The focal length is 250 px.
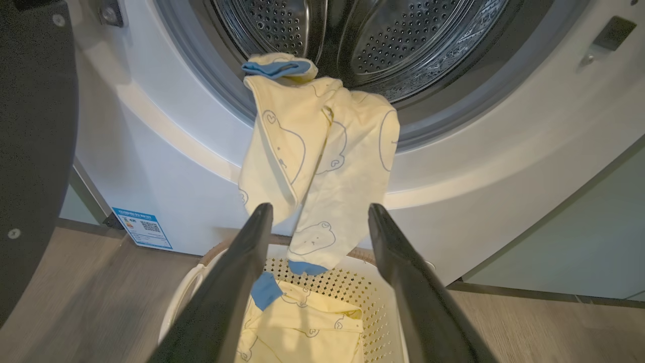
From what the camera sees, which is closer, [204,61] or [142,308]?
[204,61]

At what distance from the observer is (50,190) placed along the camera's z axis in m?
0.183

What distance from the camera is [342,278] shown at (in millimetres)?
411

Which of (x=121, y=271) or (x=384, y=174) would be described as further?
(x=121, y=271)

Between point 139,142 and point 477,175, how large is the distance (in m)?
0.378

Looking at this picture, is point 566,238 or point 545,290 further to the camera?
point 545,290

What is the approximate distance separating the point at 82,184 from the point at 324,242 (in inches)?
13.60

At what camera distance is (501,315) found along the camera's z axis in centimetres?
50.9

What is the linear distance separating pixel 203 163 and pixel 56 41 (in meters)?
0.158

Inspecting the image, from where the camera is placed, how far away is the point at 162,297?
42.5 cm

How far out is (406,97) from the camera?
294 millimetres

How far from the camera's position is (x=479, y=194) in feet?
0.931

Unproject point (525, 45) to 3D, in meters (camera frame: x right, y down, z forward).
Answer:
(0.162, -0.105, 0.189)

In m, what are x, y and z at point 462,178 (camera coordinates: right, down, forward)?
(0.161, 0.003, 0.281)

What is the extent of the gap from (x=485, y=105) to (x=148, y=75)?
0.322m

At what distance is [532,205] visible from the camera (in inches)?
11.46

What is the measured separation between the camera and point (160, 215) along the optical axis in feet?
1.200
